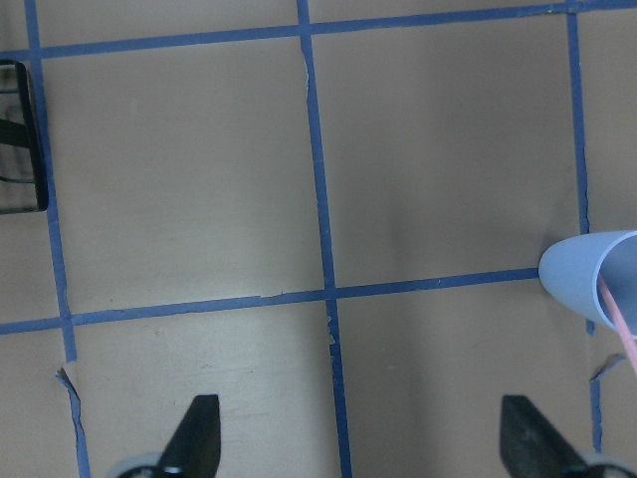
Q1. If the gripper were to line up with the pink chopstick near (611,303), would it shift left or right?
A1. right

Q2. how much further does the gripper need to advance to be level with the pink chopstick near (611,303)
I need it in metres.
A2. 0.204 m

